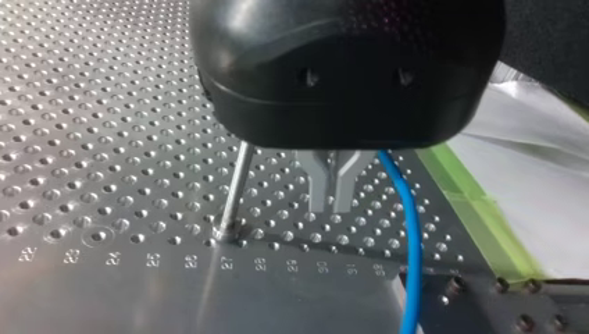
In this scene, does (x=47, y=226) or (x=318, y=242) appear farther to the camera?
(x=318, y=242)

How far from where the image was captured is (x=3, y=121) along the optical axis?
0.924 feet

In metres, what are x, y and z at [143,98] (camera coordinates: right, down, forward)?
(-0.129, -0.068, 0.352)

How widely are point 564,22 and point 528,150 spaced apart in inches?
12.76

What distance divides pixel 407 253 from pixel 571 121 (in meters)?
0.543

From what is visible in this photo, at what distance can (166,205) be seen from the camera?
0.875 feet

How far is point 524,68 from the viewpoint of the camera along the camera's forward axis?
0.758m

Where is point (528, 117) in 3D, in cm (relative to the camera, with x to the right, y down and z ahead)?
(34.0, -9.3, 62.9)

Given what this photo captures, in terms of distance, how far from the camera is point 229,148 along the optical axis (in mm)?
333

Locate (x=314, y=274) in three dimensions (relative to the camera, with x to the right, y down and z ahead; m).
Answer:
(0.009, 0.057, 0.257)

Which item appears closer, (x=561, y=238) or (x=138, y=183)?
(x=138, y=183)

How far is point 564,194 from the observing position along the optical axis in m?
0.453

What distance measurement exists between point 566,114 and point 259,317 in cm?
68.6

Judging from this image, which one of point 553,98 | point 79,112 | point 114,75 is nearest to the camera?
point 79,112

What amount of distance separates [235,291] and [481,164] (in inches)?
12.45

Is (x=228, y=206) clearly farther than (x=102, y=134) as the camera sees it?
No

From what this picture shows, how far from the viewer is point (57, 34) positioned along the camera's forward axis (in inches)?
15.54

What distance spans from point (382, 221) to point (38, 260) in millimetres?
221

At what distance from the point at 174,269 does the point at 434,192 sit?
0.770 ft

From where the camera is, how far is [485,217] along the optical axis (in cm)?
36.1

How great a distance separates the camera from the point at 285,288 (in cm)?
24.2

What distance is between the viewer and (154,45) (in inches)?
17.25

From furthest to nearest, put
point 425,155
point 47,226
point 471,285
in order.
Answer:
1. point 425,155
2. point 471,285
3. point 47,226
